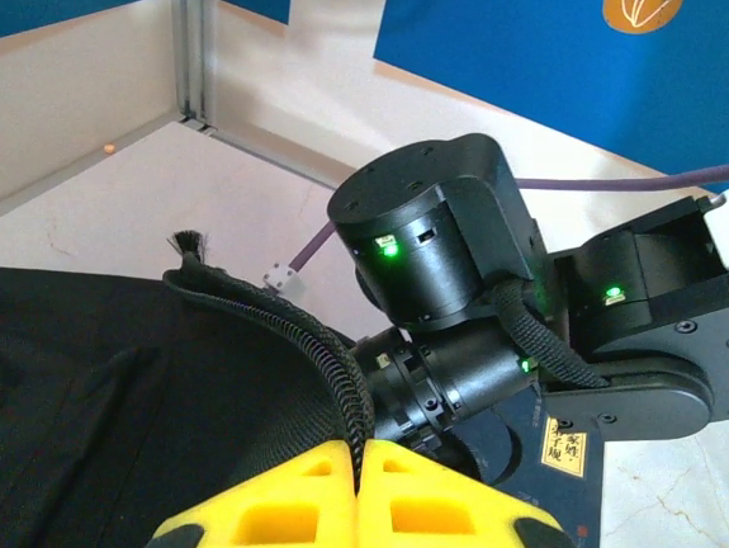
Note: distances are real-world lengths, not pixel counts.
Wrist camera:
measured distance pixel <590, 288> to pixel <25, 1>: 51.5 centimeters
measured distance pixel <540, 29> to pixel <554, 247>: 24.8 centimeters
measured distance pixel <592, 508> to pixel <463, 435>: 10.0 centimeters
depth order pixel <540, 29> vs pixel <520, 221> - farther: pixel <540, 29>
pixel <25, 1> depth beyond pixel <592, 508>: 8.1 centimeters
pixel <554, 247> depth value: 61.4 centimeters
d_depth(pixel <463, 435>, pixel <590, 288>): 17.0 centimeters
